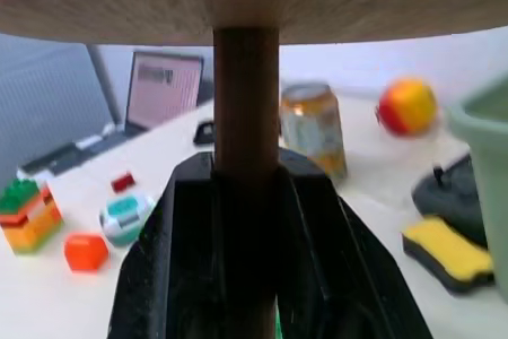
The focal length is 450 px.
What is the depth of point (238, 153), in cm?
8.0
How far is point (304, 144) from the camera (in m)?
0.492
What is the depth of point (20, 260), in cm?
56.6
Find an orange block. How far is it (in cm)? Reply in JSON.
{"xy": [84, 249], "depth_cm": 49.9}
